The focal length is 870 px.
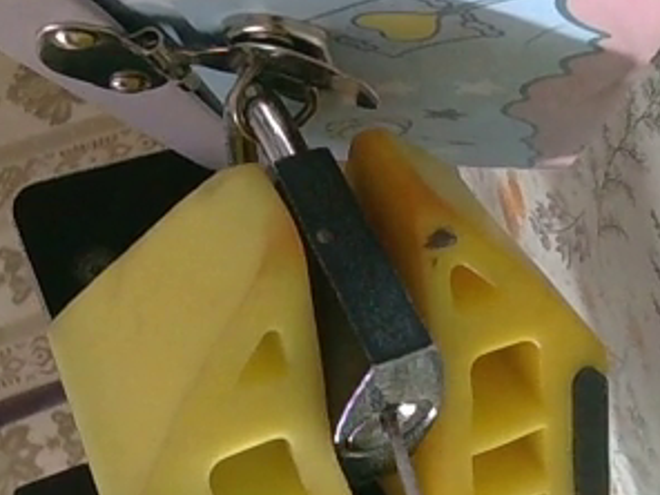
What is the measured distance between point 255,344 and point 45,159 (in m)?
0.72

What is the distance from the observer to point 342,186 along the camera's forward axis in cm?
9.1

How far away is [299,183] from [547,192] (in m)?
0.32

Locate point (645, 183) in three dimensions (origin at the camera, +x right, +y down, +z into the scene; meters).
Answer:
(0.097, -0.020, 0.260)

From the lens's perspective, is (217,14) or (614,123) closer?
(217,14)

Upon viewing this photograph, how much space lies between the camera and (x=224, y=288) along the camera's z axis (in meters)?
0.09

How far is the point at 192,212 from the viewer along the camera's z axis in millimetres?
95

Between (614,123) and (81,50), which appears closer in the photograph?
(81,50)

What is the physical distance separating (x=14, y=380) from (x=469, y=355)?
711 millimetres

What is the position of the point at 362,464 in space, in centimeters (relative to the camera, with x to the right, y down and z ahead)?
(0.4, 2.4, 9.6)

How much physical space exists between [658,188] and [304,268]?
19.3 cm

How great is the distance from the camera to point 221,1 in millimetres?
95

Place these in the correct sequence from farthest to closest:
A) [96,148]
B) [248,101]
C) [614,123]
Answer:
[96,148]
[614,123]
[248,101]

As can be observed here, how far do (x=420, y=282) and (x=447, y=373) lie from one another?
0.01 metres

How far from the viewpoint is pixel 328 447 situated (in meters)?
0.09

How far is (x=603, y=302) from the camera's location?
1.154ft

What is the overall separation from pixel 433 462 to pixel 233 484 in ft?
0.07

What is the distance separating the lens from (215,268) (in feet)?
0.29

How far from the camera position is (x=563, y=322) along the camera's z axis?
99 millimetres

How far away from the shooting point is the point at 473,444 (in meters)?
0.10

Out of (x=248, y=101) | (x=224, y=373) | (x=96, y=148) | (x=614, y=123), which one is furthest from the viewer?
(x=96, y=148)

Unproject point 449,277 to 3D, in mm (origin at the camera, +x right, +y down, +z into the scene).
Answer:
(13, 3, 91)

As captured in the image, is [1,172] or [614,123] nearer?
[614,123]
